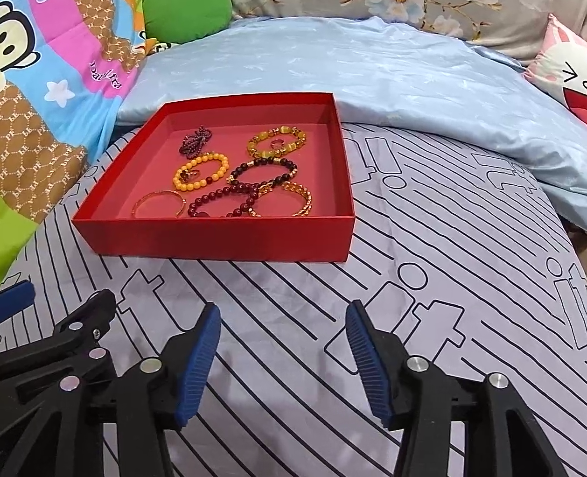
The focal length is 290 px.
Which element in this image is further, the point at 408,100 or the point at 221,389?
the point at 408,100

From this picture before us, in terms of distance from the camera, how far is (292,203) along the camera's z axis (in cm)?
27.2

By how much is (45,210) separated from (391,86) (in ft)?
1.849

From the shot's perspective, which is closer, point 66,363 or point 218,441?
point 66,363

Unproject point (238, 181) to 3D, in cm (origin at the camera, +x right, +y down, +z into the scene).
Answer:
(-5.6, -5.9, 29.1)

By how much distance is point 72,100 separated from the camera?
0.359 m

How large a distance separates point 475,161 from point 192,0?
100.8cm

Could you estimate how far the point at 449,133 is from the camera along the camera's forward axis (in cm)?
34.7

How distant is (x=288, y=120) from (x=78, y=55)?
0.472 metres

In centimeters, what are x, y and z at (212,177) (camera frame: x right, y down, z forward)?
(-8.7, -6.6, 29.9)

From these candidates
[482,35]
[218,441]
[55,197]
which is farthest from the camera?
[482,35]

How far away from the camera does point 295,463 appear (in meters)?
0.133

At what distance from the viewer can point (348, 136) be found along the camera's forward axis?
358mm

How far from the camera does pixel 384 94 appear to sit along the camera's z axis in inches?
14.99

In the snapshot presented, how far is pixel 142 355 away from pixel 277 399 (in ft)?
0.337

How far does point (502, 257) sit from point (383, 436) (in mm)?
193

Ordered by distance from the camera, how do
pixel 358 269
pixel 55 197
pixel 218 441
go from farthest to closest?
pixel 55 197 > pixel 358 269 > pixel 218 441

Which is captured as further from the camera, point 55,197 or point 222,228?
point 55,197

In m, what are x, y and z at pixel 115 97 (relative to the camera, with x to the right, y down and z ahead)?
(-0.336, -0.270, 0.425)

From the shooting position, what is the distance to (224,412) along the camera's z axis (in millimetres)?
155

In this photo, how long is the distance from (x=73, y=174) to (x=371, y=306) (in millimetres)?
440

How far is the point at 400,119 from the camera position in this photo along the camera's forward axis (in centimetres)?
35.0

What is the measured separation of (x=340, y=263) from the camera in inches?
8.93
